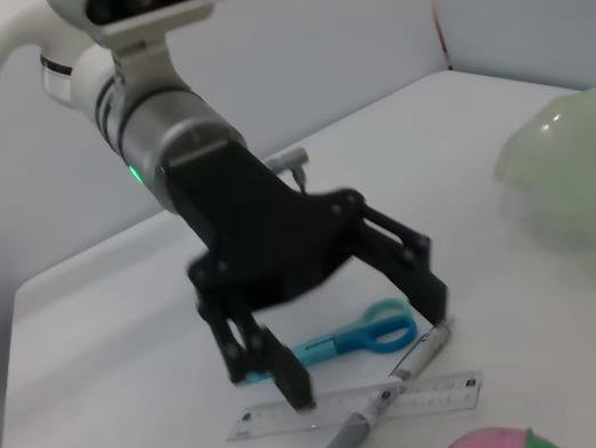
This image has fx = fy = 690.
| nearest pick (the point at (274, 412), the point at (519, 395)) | point at (519, 395) |
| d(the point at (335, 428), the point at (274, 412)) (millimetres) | 50 |
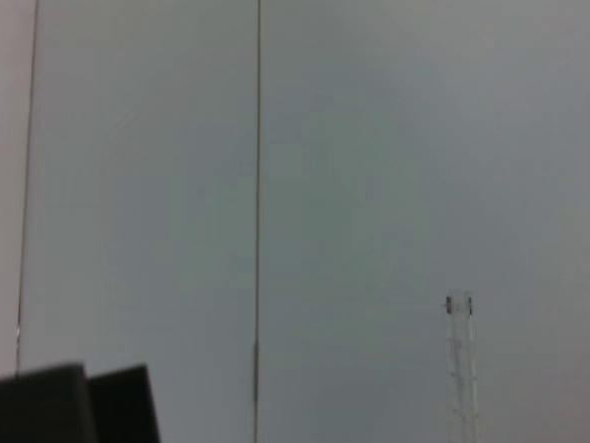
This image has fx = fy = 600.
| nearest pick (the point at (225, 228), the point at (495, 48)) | point at (495, 48) |
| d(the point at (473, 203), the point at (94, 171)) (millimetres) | 426 |
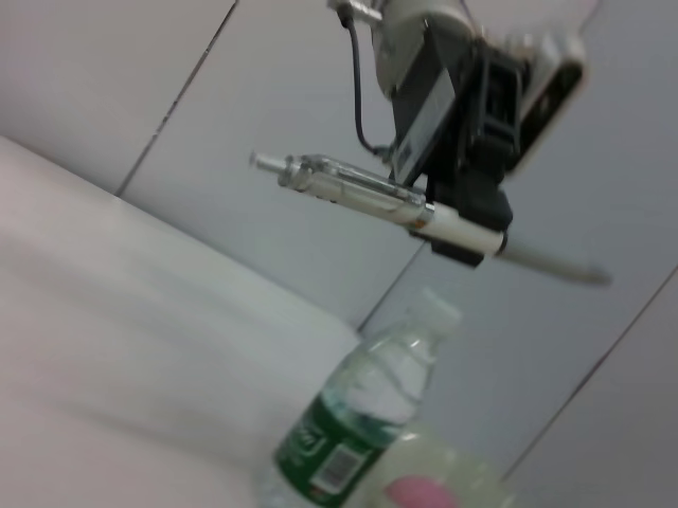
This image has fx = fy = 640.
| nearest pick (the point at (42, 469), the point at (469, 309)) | point at (42, 469) |
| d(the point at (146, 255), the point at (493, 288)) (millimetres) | 403 |
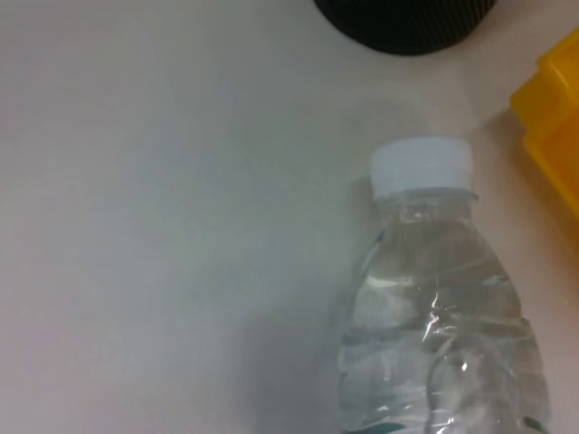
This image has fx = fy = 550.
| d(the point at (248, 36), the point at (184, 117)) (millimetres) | 41 |
